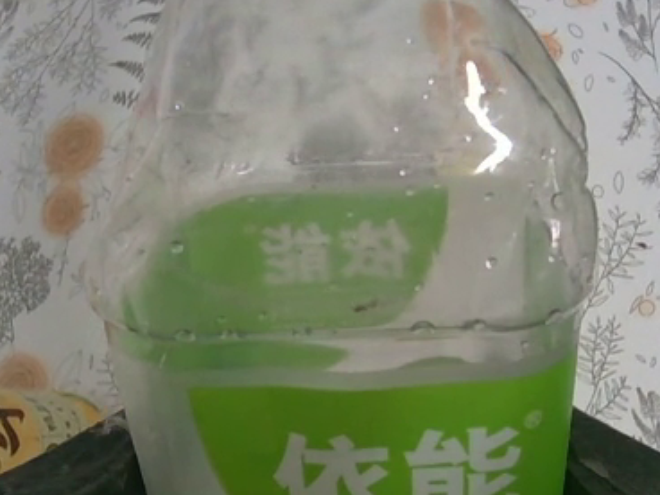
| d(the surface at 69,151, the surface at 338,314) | 15.5 inches |
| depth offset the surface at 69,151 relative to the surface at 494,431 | 13.9 inches |
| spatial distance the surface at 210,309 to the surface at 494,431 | 1.4 inches |
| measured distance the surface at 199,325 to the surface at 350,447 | 0.9 inches |
